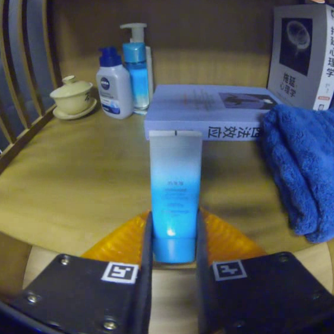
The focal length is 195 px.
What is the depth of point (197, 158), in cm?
12.3
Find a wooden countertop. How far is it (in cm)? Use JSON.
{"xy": [75, 181], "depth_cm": 20.5}
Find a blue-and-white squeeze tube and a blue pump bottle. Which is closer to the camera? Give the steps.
Blue-and-white squeeze tube: pixel (175, 186), depth ≈ 12.3 cm
Blue pump bottle: pixel (136, 67), depth ≈ 29.2 cm
Depths: 12.3 < 29.2
Answer: blue-and-white squeeze tube
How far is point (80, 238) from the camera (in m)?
0.143
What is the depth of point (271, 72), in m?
0.348
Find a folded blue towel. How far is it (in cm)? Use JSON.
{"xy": [327, 167], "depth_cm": 12.9}
